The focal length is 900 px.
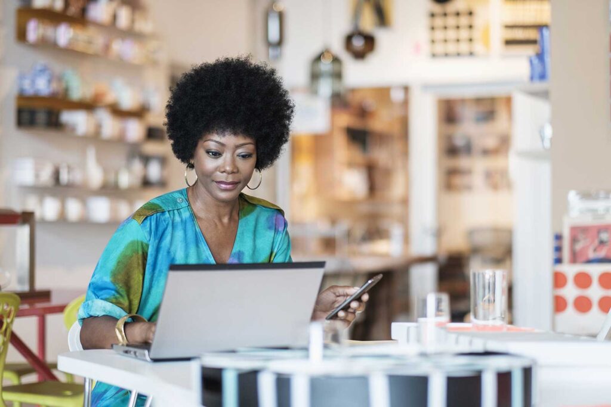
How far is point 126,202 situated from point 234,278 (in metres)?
4.51

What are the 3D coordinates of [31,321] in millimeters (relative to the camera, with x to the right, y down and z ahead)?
(-1571, 678, 5152)

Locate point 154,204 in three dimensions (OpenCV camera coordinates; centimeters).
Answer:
(-36, 0, 217)

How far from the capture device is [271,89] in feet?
7.84

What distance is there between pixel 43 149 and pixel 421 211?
3.00 metres

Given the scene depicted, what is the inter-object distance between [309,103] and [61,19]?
2.62 meters

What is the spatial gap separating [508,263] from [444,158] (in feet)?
5.82

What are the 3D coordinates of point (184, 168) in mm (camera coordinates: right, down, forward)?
(-919, -262, 6789)

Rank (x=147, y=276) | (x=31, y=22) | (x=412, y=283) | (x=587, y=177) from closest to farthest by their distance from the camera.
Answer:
(x=147, y=276), (x=587, y=177), (x=31, y=22), (x=412, y=283)

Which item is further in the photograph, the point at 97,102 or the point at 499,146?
the point at 499,146

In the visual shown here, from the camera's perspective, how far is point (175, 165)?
667 centimetres

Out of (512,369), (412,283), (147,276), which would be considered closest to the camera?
(512,369)

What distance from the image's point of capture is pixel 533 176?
5508 mm

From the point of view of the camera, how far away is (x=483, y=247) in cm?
973

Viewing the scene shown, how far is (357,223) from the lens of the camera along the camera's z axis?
9.77 meters

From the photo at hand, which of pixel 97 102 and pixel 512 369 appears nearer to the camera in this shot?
pixel 512 369

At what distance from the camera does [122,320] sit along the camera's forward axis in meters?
1.89

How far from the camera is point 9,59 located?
5.15 meters

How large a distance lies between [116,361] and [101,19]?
4184 millimetres

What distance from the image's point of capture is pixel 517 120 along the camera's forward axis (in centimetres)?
517

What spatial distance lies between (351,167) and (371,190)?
0.68 m

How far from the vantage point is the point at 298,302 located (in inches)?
67.0

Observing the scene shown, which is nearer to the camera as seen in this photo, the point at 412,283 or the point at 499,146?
the point at 412,283
